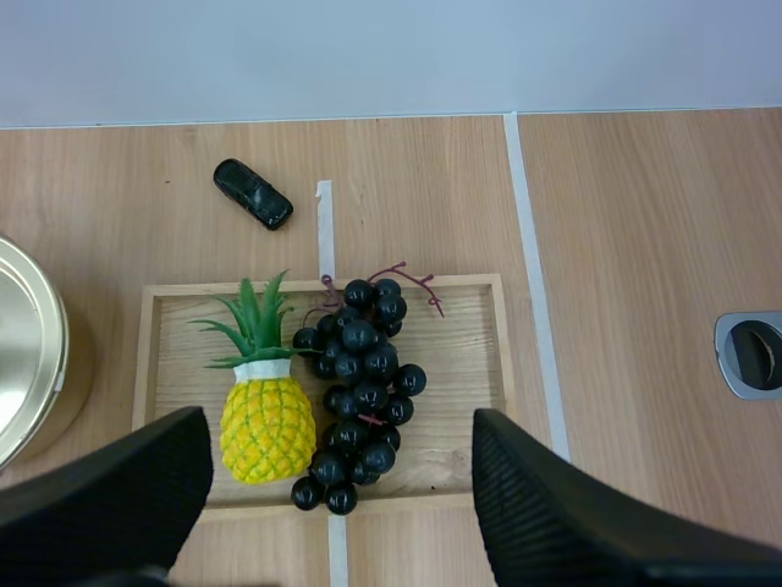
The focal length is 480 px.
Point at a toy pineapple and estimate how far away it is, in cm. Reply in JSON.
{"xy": [266, 424], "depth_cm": 27.9}
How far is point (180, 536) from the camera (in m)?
0.10
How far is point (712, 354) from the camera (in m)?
0.37
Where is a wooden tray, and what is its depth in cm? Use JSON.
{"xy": [462, 349], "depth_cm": 35.3}
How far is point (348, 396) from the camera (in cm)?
30.2
